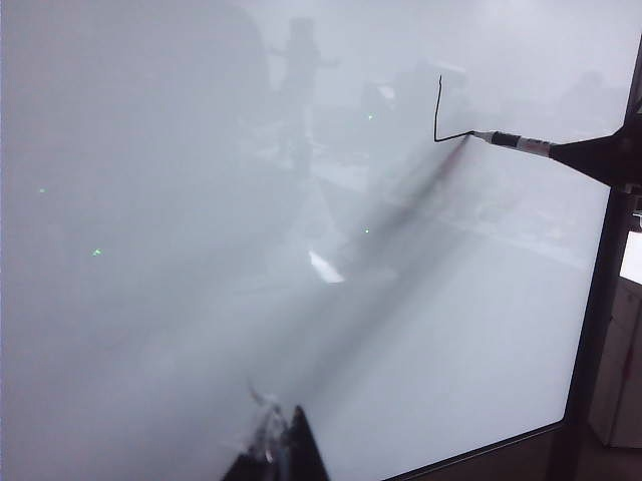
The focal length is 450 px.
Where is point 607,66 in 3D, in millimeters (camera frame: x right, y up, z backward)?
(332, 210, -547)

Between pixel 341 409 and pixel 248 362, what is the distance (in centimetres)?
14.2

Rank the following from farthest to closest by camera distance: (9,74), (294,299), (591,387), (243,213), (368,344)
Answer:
1. (591,387)
2. (368,344)
3. (294,299)
4. (243,213)
5. (9,74)

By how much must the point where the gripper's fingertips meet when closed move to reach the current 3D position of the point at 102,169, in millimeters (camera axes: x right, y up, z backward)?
(-166, 94, -259)

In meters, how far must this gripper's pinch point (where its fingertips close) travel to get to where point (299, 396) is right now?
0.439

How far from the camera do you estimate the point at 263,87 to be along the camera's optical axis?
0.384m

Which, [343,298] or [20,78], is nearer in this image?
[20,78]

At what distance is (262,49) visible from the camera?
373mm

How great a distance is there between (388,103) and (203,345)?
296 millimetres

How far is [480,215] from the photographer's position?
538 millimetres

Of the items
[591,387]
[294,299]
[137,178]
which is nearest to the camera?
[137,178]

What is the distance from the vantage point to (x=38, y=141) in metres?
0.330

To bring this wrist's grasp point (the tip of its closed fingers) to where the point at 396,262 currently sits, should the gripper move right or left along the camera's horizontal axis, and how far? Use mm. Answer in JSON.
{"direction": "right", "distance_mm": 84}

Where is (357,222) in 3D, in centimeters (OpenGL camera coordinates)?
(2.9, 1.9, -46.9)

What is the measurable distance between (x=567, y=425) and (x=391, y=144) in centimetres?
58.7

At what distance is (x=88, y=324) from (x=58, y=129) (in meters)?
0.163

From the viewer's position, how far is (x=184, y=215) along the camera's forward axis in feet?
1.285

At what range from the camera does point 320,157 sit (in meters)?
0.428

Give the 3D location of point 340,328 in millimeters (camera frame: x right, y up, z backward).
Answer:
(12, -96, -505)

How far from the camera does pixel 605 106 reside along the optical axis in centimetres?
56.4

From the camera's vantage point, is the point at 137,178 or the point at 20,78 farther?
the point at 137,178

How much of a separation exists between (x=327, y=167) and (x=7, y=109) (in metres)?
0.252

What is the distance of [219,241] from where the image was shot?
413 mm

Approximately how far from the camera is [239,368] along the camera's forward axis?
1.541 feet

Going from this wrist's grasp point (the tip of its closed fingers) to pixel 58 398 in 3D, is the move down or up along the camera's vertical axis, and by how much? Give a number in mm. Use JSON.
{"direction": "down", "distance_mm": 101}

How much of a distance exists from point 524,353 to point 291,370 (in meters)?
0.350

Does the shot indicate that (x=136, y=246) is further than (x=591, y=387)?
No
